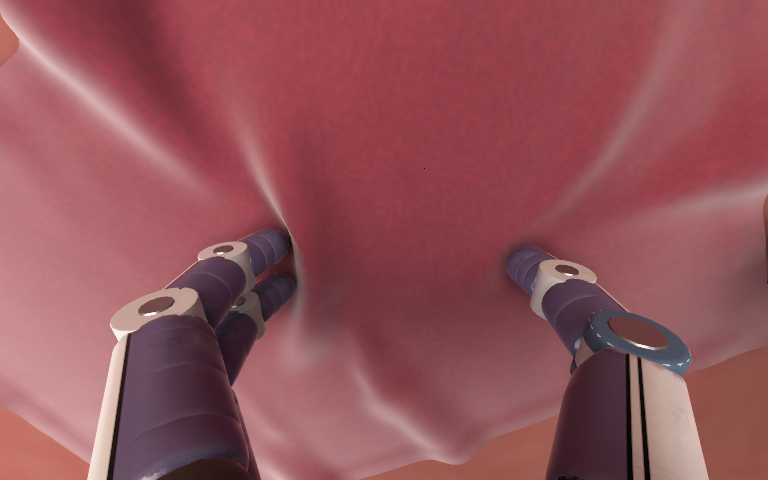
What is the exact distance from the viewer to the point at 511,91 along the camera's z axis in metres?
0.103

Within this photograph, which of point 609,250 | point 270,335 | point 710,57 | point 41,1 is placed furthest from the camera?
point 270,335

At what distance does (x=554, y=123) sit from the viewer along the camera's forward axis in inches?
4.22

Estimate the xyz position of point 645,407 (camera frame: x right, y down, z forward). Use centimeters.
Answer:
(4.9, 3.2, 5.1)

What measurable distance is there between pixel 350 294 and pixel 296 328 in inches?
1.32

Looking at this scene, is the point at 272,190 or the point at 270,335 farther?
the point at 270,335

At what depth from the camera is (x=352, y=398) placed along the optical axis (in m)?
0.171

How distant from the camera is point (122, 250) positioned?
0.130 metres

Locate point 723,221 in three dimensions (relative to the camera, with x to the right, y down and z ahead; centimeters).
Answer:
(15.4, -0.8, 12.3)

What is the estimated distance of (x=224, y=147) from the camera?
110 mm

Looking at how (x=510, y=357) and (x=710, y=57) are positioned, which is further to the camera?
(x=510, y=357)

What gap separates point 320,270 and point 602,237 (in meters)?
0.132

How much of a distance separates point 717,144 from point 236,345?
7.65 inches

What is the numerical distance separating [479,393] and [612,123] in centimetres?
15.7

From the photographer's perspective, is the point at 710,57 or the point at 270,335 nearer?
the point at 710,57

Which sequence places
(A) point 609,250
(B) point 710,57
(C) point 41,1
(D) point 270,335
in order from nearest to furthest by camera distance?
(C) point 41,1
(B) point 710,57
(A) point 609,250
(D) point 270,335

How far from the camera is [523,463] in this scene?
0.205 meters

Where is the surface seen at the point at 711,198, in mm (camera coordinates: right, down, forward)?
(136, -17, 113)

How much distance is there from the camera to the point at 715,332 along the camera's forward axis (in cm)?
14.8

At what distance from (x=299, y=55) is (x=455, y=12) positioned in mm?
56

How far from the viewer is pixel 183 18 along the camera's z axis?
94 millimetres

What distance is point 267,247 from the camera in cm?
11.0

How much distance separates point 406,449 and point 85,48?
0.257m
